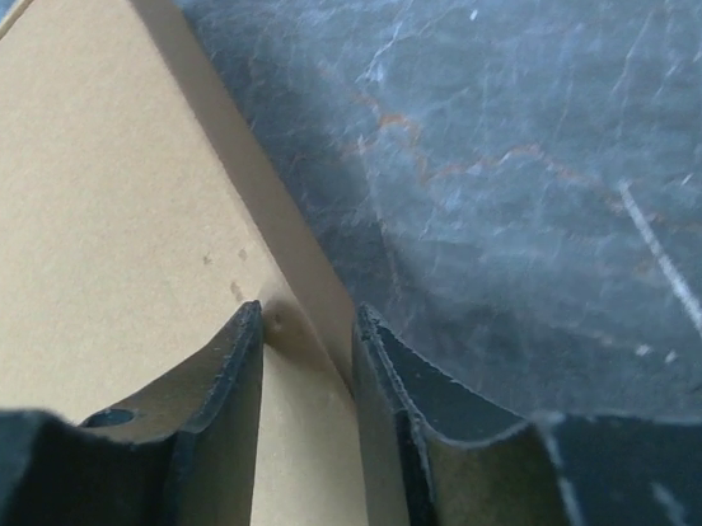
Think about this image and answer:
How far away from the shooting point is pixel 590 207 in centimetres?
17.5

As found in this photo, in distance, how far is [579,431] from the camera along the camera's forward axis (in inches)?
1.35

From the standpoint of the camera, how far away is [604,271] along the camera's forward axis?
173 millimetres

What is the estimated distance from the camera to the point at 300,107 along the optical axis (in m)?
0.22

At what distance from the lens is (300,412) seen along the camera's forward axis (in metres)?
0.14

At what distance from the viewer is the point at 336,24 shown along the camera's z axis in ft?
0.69

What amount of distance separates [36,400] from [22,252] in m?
0.05

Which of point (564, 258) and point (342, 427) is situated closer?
point (342, 427)

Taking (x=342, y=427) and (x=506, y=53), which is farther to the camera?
(x=506, y=53)

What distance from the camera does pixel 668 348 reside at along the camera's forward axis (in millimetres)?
166

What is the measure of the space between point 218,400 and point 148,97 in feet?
0.40

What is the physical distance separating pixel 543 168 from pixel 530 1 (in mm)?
56

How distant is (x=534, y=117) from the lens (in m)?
0.18

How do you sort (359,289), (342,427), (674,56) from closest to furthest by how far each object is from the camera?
(342,427), (674,56), (359,289)

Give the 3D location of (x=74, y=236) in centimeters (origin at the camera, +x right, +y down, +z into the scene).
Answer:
(-9.2, -0.9, 17.6)

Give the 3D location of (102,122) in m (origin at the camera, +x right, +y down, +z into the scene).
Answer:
(-0.082, -0.046, 0.174)

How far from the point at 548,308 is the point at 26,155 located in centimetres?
18.7

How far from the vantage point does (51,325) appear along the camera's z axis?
17.9 cm

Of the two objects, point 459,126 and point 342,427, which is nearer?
point 342,427

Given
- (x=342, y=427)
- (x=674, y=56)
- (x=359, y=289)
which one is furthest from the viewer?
(x=359, y=289)

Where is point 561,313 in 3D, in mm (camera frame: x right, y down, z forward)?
(66, 16, 177)

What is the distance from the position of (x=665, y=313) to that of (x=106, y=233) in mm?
172

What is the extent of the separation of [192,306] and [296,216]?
0.206 ft
